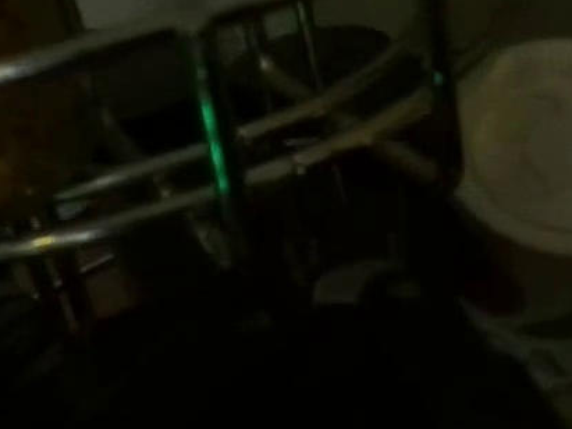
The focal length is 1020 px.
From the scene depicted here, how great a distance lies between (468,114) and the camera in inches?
6.40

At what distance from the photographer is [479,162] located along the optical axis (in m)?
0.158

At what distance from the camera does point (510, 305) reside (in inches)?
6.39

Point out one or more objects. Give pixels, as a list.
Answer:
- seasoning rack [195,25]

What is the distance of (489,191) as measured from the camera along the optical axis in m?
0.155

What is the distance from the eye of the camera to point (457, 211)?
0.157m

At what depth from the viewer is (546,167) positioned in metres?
0.156

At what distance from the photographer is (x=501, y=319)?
165 mm
